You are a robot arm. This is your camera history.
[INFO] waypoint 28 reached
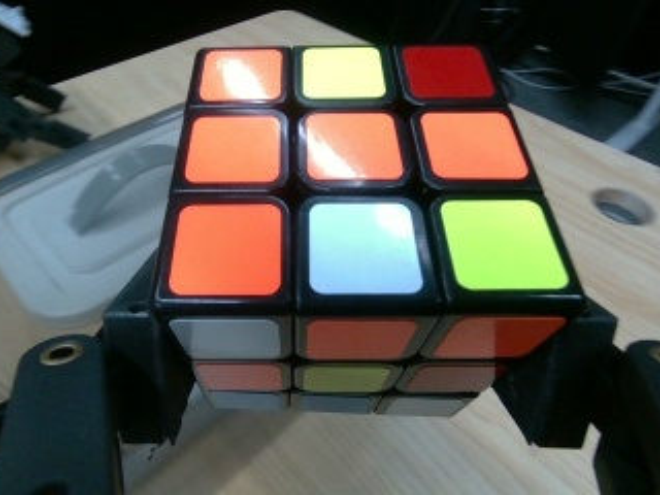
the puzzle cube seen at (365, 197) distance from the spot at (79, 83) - 57 cm.
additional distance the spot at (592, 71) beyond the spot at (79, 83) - 122 cm.
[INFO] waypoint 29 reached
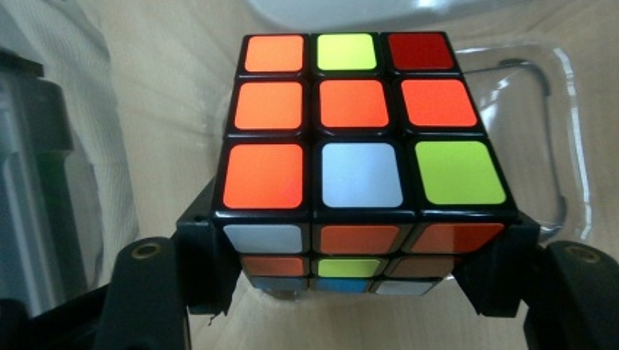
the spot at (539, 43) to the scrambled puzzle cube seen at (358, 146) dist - 17 cm.
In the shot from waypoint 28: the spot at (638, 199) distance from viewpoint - 43 cm.
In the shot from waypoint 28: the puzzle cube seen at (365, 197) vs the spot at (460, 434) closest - The puzzle cube seen at (365, 197).
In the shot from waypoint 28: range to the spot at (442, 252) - 7 cm.
